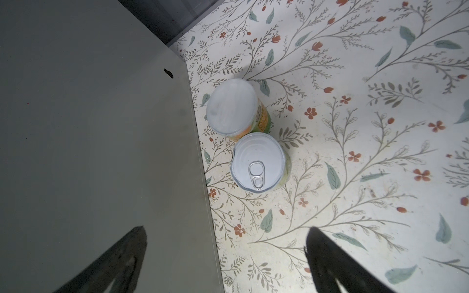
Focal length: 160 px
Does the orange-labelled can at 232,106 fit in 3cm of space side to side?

No.

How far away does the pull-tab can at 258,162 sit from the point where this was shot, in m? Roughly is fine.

0.21m.

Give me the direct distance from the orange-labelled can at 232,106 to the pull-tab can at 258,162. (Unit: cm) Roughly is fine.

8cm.

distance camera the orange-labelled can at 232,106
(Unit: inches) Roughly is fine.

9in.

